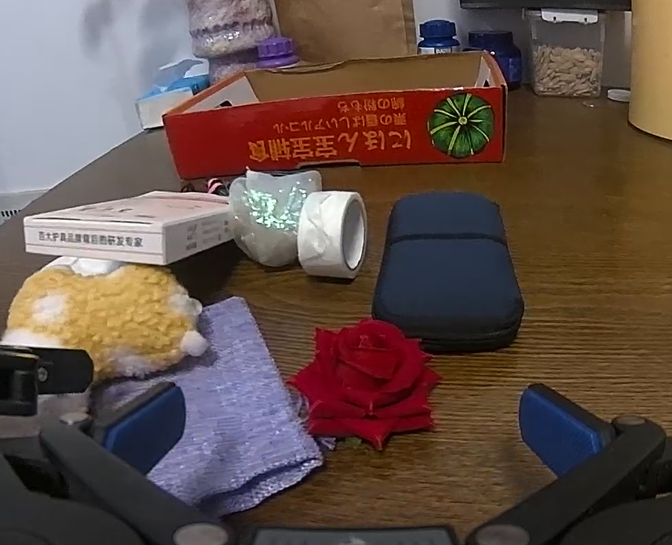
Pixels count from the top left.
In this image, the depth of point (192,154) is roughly 49.9 centimetres.
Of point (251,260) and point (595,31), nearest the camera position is point (251,260).
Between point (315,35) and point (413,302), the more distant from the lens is point (315,35).
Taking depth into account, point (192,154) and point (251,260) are 20.7 centimetres apart.
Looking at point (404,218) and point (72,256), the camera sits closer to point (72,256).
